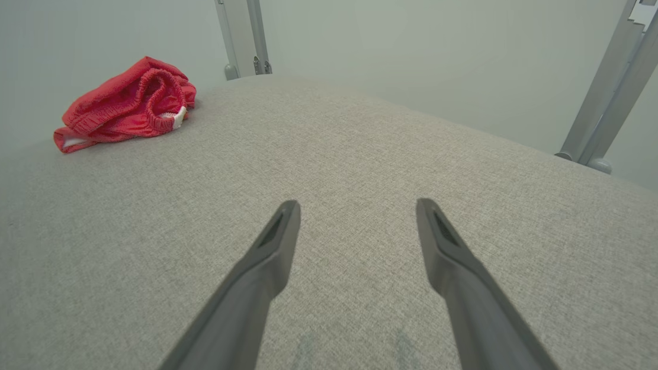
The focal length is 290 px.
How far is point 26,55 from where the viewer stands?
0.692 meters

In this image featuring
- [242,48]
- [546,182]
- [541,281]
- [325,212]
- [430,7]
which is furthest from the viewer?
[242,48]

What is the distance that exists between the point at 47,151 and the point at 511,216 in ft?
1.647

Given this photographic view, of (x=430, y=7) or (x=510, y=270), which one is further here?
(x=430, y=7)

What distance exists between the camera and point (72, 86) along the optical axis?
775 mm

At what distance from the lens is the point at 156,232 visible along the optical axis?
22.7cm

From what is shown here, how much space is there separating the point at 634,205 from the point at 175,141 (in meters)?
0.448

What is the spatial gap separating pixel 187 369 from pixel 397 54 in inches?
29.83

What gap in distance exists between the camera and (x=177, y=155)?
0.310 metres

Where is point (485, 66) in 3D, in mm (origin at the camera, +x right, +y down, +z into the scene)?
(316, -239, 563)

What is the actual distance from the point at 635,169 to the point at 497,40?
0.339 meters

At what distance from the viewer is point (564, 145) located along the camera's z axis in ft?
1.729

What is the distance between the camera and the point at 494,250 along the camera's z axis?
0.184 metres

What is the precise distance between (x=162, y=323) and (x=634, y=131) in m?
0.695

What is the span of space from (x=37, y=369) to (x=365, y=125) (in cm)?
32.7

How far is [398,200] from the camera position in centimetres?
22.8

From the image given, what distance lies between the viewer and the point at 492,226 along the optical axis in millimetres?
201

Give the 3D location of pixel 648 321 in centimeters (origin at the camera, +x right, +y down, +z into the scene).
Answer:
(17.4, 7.5, 14.0)

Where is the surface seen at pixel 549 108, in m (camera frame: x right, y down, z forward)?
(0.416, -0.145, 0.516)

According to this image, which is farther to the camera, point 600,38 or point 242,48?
point 242,48

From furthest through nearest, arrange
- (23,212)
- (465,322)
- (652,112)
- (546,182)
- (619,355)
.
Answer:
1. (652,112)
2. (23,212)
3. (546,182)
4. (619,355)
5. (465,322)

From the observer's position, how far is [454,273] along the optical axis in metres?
0.075
